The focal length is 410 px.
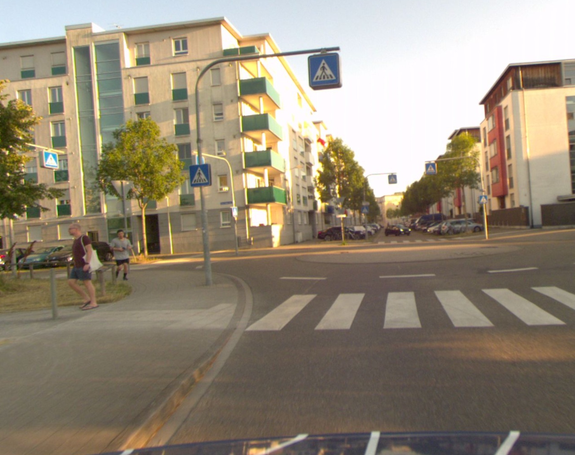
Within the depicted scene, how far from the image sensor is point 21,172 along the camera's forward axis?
1311cm

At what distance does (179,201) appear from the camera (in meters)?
35.6

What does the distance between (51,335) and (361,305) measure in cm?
525

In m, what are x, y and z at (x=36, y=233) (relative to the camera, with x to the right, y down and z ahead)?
(-19.97, 0.51, 39.56)

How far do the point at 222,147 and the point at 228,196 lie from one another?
4572 millimetres

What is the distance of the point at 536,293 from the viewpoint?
7.78 metres

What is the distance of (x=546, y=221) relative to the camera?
28386mm

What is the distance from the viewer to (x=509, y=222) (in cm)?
3669

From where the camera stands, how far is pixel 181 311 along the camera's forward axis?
9035 millimetres

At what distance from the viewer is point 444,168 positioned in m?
33.5

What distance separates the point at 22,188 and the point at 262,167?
67.6ft

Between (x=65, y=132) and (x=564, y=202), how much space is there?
42914mm

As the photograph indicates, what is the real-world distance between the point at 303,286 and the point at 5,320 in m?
6.30

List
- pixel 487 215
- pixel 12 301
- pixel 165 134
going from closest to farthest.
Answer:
pixel 12 301, pixel 165 134, pixel 487 215

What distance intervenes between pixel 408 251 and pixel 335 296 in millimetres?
12731

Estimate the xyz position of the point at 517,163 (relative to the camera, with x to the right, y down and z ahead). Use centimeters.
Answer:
(2062, -573, 3339)

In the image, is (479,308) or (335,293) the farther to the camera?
(335,293)

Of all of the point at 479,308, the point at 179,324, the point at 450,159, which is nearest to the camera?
the point at 479,308

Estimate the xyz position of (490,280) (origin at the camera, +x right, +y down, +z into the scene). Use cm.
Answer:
(530, 140, 986)

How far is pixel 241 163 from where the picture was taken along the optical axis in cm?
3394

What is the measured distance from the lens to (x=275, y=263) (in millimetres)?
18983

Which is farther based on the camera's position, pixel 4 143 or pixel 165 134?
pixel 165 134

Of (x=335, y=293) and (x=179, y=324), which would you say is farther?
(x=335, y=293)
